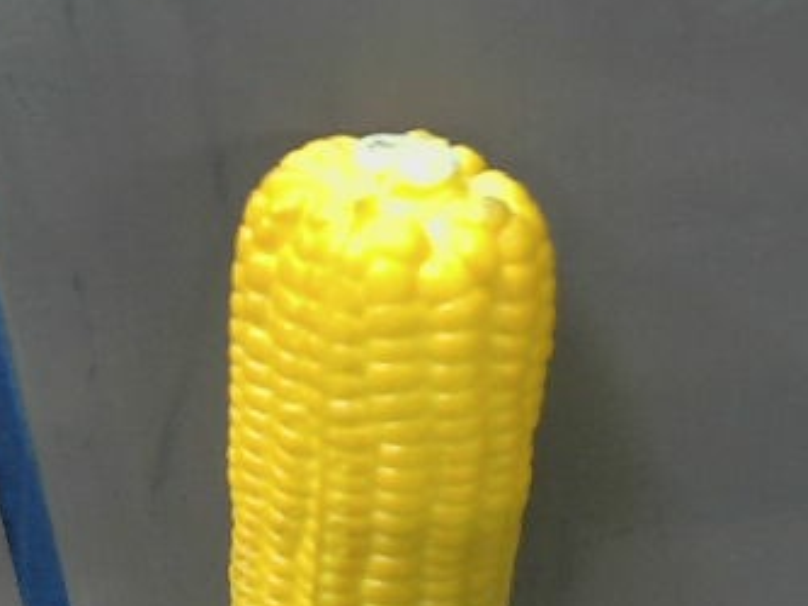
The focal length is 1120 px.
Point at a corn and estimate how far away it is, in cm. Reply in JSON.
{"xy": [394, 260], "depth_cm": 15.6}
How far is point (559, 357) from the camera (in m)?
0.211
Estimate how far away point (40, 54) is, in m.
0.189
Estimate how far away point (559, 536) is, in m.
0.227
